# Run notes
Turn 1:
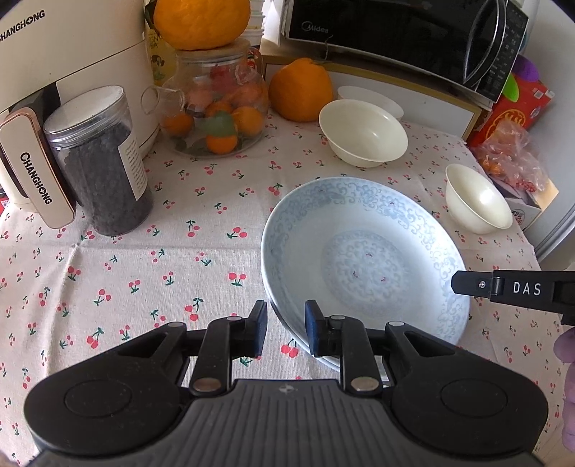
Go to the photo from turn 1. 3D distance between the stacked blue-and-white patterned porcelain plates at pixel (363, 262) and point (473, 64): 45 centimeters.
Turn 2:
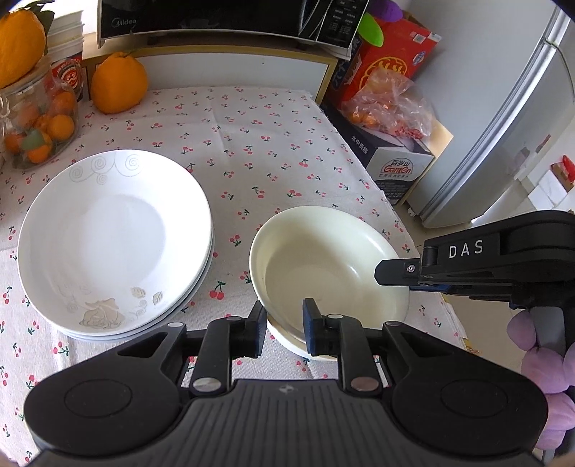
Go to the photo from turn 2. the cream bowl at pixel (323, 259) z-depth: 20 centimeters.
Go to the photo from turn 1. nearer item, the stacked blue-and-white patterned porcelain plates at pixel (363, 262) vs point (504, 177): The stacked blue-and-white patterned porcelain plates at pixel (363, 262).
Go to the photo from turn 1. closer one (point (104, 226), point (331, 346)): Point (331, 346).
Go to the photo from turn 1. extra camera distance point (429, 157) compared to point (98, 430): 33 centimeters.
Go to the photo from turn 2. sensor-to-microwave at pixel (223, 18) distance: 29 centimeters.
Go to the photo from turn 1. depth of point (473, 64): 30 centimeters.
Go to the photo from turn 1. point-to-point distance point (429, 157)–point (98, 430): 46 centimeters.
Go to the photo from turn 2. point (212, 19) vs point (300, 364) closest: Point (300, 364).
